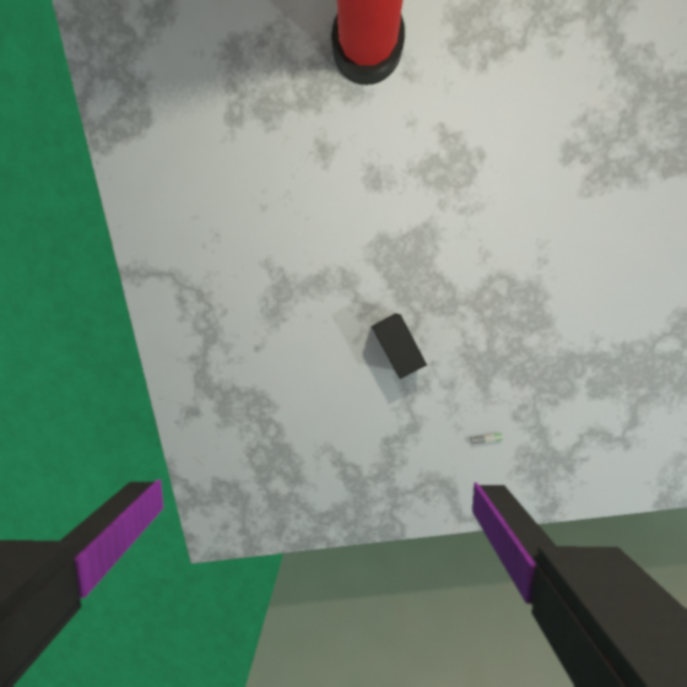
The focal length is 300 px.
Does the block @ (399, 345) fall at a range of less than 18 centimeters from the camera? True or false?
False
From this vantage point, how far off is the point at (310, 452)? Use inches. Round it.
Around 18 inches
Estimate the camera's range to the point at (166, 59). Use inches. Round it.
Around 16 inches
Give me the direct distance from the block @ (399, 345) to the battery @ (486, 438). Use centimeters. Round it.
Around 20 centimeters
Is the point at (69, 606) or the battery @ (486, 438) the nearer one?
The point at (69, 606)
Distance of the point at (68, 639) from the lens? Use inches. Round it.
Around 61 inches
